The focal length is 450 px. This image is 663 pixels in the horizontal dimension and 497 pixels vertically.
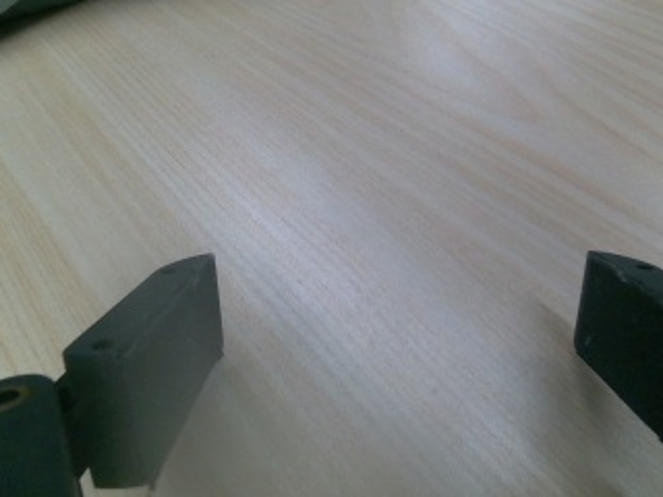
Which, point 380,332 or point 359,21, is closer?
point 380,332

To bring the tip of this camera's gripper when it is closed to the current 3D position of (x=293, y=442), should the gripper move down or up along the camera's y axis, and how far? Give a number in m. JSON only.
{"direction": "down", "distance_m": 0.035}

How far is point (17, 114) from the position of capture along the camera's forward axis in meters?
0.16

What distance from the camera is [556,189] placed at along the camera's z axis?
0.411 feet

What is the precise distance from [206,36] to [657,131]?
0.16m

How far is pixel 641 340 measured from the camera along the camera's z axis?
0.230 ft

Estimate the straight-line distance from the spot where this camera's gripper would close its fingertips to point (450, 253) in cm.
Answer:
1.8

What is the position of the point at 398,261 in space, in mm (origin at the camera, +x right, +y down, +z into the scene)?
(18, 4, 117)

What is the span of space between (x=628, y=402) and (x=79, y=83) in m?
0.18

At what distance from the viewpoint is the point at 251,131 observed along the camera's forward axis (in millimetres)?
143

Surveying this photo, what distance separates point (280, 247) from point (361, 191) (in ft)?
0.09

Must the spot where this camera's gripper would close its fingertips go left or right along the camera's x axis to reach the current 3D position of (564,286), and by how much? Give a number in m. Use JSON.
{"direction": "right", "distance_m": 0.043}

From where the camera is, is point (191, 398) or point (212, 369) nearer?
point (191, 398)

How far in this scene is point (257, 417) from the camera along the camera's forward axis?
0.10 metres

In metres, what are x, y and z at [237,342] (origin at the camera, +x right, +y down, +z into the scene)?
(-0.022, 0.023, 0.109)

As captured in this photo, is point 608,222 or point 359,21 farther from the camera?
point 359,21

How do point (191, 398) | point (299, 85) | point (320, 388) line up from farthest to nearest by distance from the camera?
point (299, 85) → point (320, 388) → point (191, 398)

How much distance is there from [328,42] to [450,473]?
0.14 metres

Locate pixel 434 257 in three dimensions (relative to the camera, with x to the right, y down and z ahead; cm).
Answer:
(2.7, 0.2, 11.7)

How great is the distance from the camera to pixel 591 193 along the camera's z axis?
0.12 metres

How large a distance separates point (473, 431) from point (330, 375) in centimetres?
3.3

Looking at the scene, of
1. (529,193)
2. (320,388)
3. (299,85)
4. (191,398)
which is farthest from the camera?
(299,85)

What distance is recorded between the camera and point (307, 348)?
0.352 feet

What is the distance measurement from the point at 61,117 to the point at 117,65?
0.092 feet

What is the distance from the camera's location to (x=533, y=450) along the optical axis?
0.09m

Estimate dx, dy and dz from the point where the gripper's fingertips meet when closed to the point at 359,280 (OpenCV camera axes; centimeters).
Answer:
(-0.8, 0.2, 0.4)

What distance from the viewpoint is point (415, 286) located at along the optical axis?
0.11 metres
